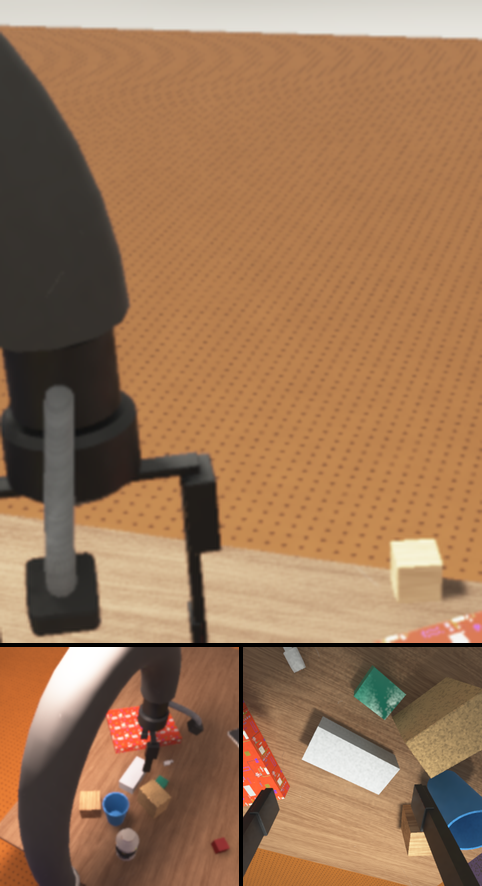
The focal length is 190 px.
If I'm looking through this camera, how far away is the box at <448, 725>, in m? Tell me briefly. About 0.165m.
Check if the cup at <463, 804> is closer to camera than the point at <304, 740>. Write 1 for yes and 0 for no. 1
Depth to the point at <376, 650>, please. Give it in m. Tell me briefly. I'd estimate 0.199m.
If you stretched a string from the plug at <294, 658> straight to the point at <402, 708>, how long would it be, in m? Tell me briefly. About 0.132m, straight-line.
